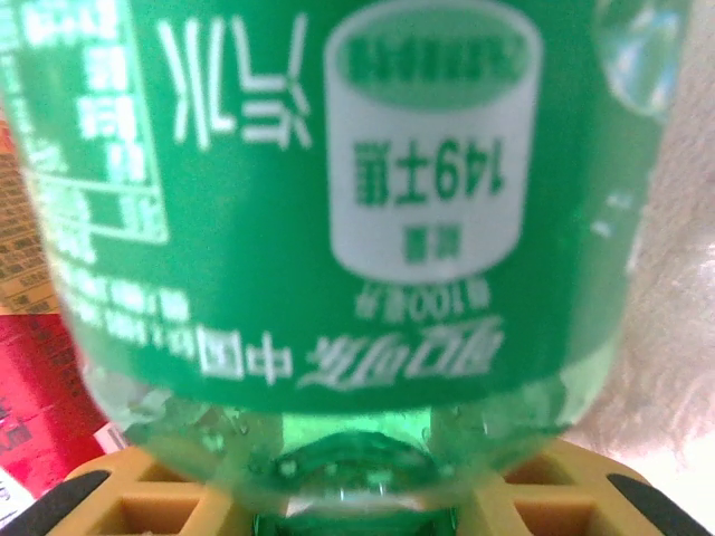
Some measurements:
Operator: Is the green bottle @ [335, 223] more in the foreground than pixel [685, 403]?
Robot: Yes
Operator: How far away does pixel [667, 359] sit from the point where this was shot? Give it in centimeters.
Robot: 7.7 cm, roughly.
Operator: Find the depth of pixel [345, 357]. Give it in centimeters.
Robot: 4.7 cm.
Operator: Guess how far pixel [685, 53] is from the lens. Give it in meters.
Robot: About 0.061 m from the camera.
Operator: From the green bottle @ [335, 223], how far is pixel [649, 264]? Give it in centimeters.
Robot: Around 5.9 cm.
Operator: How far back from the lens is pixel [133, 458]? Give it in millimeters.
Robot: It's roughly 67 mm from the lens.
